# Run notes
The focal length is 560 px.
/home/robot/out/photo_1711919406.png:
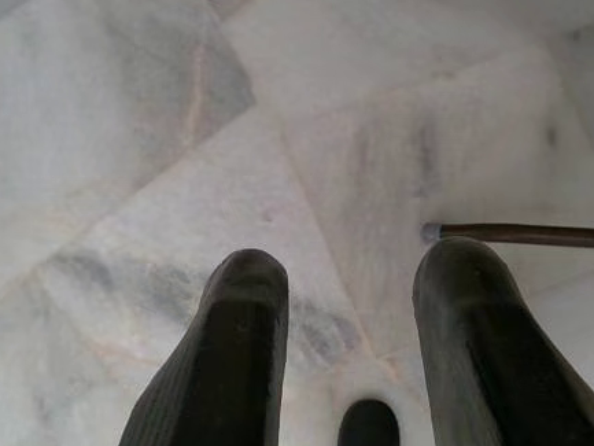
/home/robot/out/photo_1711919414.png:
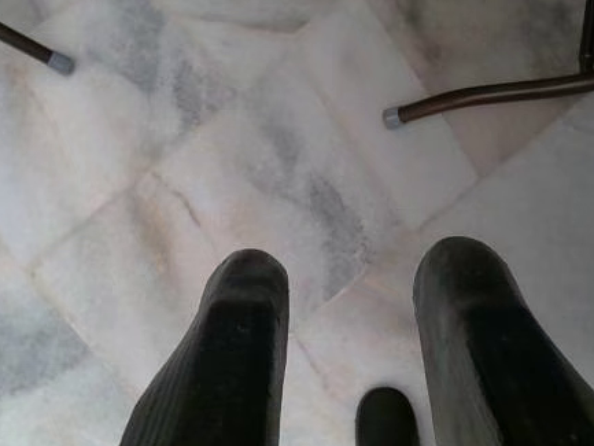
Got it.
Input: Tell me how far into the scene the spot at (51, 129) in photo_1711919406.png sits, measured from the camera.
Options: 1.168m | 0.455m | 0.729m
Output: 0.729m
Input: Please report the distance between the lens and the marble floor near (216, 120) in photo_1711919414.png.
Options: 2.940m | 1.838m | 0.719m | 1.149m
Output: 0.719m
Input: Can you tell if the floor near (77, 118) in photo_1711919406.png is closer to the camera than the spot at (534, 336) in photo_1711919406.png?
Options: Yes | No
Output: No
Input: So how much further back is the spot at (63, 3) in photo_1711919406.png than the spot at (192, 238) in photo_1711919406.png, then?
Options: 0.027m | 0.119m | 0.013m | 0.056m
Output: 0.119m
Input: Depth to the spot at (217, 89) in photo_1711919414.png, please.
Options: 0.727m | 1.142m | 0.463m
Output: 0.727m
